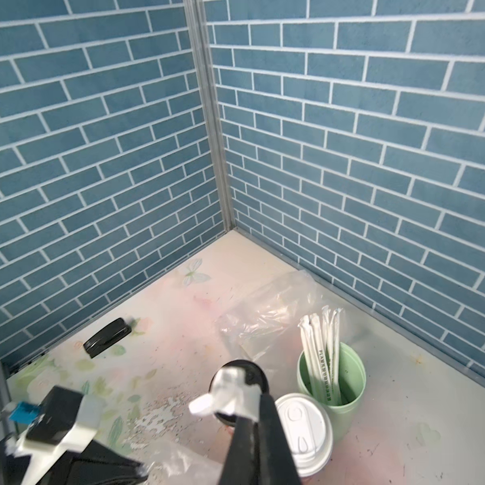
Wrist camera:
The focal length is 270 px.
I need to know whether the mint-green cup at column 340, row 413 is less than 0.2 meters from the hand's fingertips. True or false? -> False
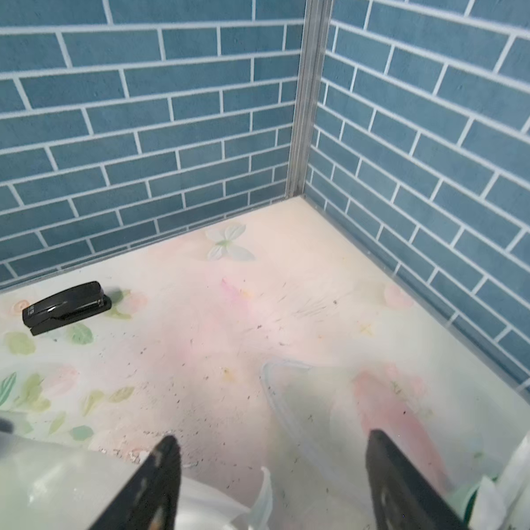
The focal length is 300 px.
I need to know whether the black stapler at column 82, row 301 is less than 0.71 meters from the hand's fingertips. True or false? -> True
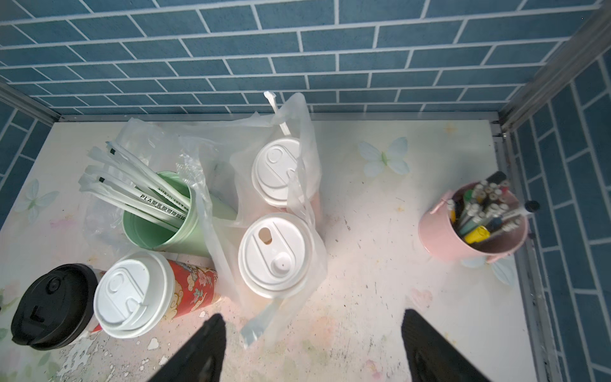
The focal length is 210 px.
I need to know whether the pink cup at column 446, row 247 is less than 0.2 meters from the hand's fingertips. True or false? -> False
